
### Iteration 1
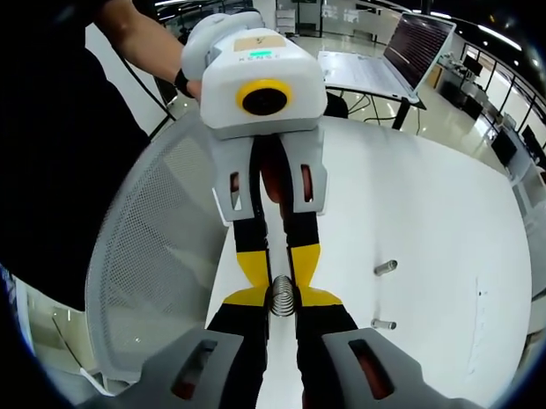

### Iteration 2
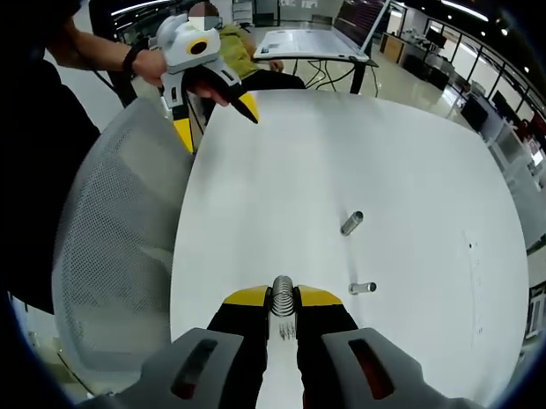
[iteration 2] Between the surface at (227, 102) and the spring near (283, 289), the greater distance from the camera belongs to the surface at (227, 102).
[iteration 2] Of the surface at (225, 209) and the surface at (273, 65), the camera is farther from the surface at (273, 65).

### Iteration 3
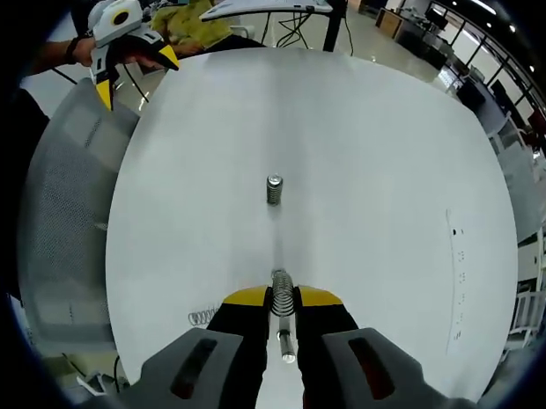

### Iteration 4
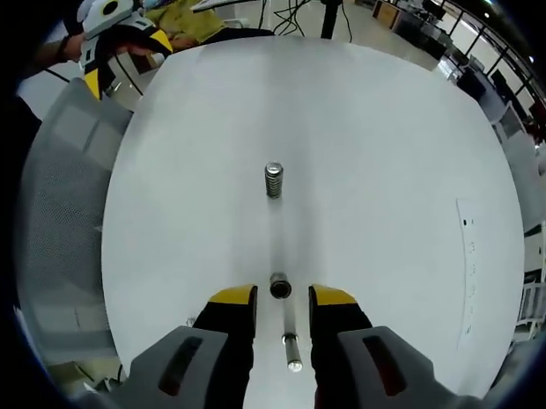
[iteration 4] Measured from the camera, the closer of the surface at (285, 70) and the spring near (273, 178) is the spring near (273, 178).
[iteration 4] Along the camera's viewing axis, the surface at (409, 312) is 159 mm out.

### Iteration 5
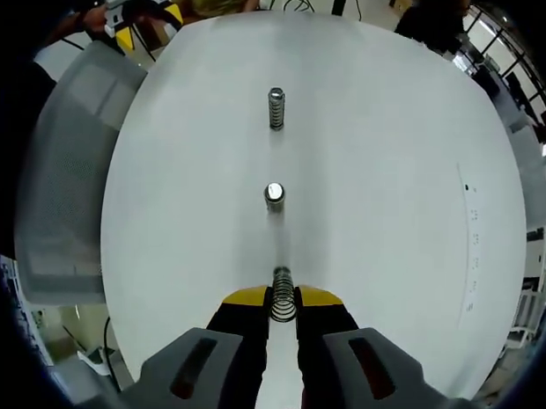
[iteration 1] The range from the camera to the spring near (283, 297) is 107 mm.

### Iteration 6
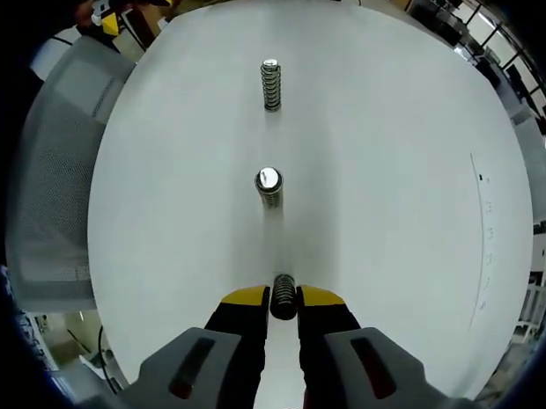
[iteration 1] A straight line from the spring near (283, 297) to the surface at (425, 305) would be 312 mm long.
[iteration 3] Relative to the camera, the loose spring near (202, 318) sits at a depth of 177 mm.
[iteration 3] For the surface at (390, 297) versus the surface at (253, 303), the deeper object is the surface at (390, 297).
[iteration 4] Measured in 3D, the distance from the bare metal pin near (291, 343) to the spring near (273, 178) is 156 mm.
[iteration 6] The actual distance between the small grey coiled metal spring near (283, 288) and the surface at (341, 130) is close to 148 mm.
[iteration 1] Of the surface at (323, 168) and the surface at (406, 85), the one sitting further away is the surface at (406, 85).
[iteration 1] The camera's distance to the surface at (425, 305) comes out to 214 mm.
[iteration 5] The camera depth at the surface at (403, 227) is 178 mm.
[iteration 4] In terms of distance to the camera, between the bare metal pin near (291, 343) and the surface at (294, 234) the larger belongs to the surface at (294, 234).
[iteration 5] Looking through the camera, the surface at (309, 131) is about 201 mm away.
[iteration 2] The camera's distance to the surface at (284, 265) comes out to 246 mm.
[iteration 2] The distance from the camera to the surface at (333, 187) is 302 mm.
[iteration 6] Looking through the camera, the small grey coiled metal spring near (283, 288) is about 116 mm away.
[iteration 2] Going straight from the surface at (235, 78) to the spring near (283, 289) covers 278 mm.
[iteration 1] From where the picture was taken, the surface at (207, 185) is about 348 mm away.
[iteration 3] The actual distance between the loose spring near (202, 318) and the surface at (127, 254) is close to 138 mm.
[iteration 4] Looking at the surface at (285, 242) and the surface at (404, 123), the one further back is the surface at (404, 123).
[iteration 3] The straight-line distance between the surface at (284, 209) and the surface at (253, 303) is 142 mm.
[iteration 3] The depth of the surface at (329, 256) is 203 mm.
